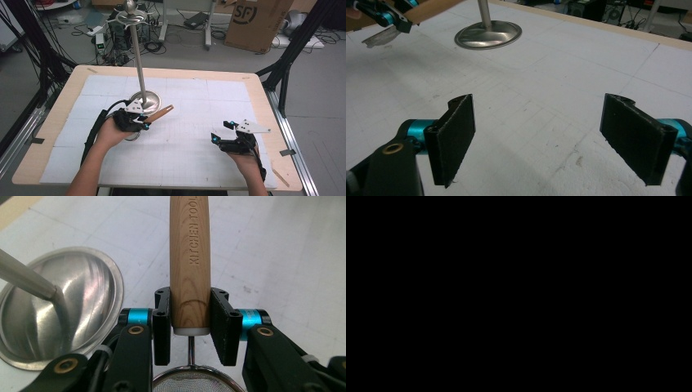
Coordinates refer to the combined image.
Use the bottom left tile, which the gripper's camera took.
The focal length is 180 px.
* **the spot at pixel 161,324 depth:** 7.2 cm
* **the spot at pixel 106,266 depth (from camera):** 21.5 cm
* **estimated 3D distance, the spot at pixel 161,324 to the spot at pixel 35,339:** 17.0 cm
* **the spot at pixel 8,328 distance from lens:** 18.0 cm
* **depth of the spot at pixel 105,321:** 18.3 cm
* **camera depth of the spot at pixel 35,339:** 17.4 cm
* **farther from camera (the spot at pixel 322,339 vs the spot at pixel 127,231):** the spot at pixel 127,231
